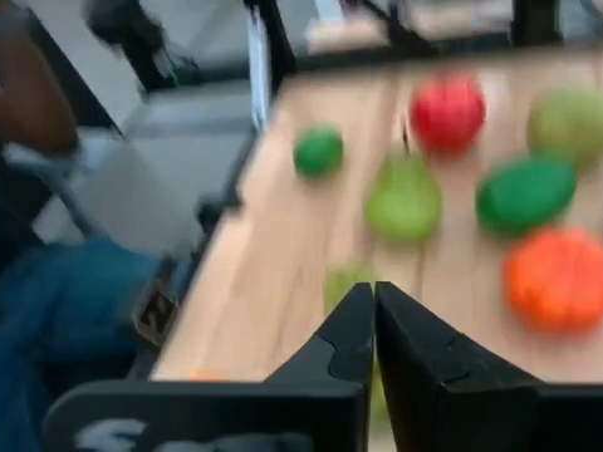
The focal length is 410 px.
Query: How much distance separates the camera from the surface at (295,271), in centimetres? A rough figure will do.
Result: 40
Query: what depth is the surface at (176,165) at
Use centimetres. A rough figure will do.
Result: 209
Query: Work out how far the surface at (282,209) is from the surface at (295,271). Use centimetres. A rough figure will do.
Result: 9
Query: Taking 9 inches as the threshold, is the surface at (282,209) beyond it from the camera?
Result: Yes
